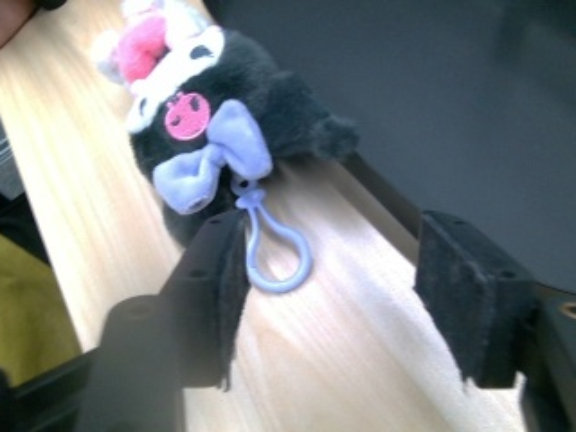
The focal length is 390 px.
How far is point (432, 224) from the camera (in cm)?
9.2
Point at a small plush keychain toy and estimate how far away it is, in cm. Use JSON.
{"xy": [227, 114], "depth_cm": 14.4}
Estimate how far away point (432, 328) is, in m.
0.145
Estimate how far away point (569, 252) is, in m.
0.143
